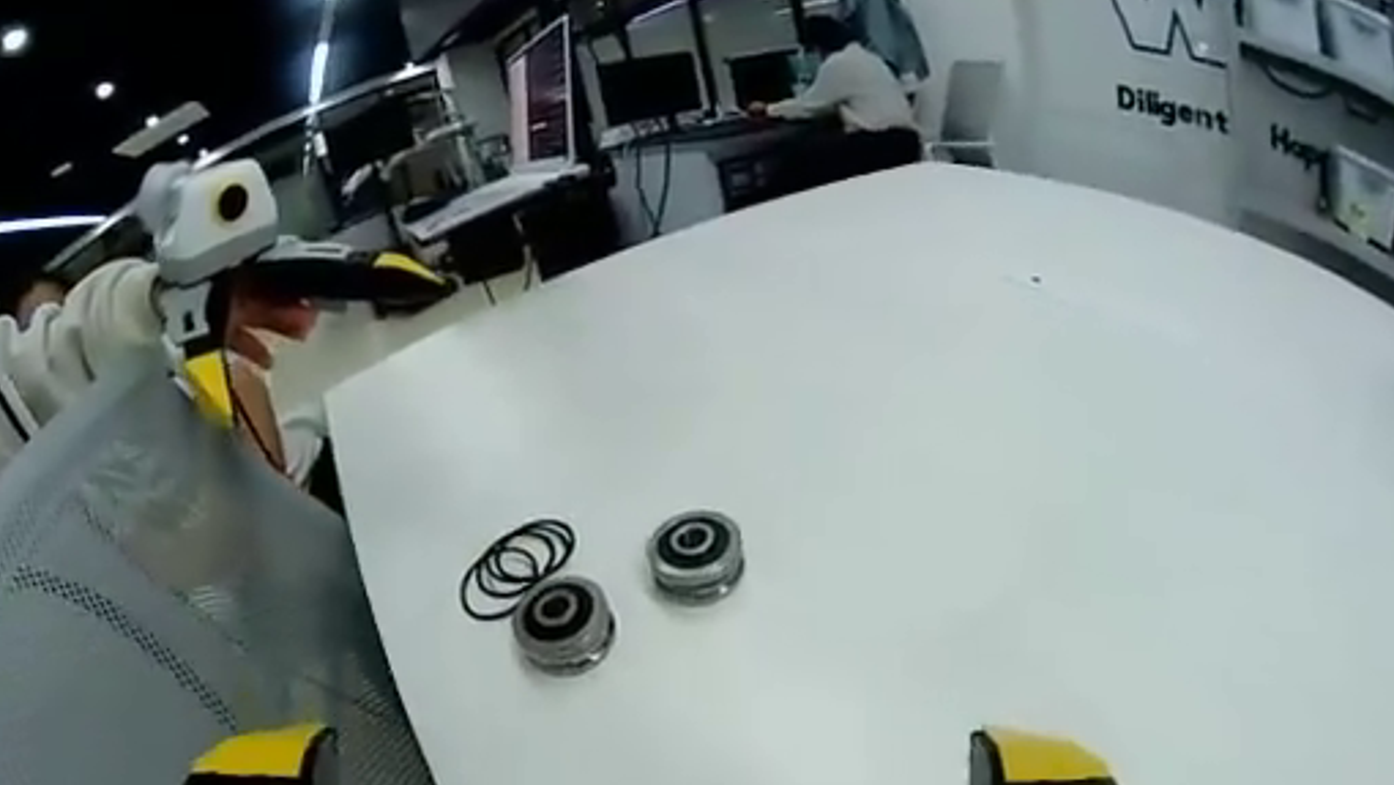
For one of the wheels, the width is 1.6 inches.
